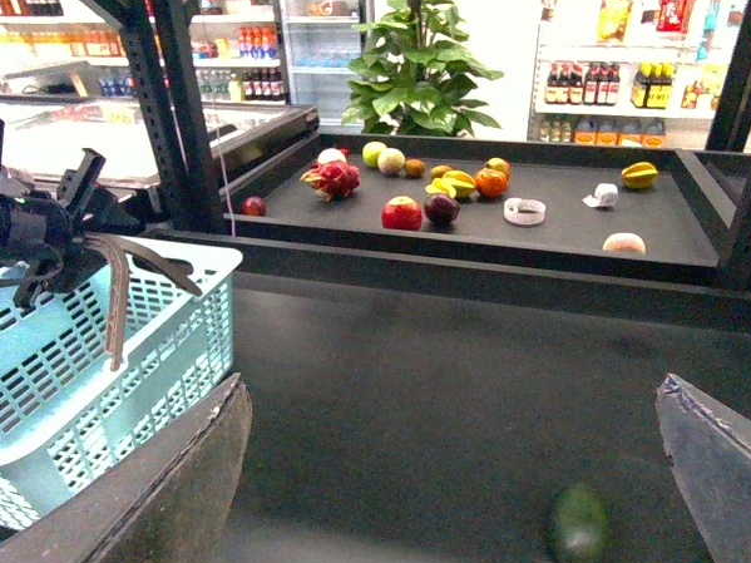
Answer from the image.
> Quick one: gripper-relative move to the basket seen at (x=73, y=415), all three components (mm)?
288 to the left / 244 down / 227 forward
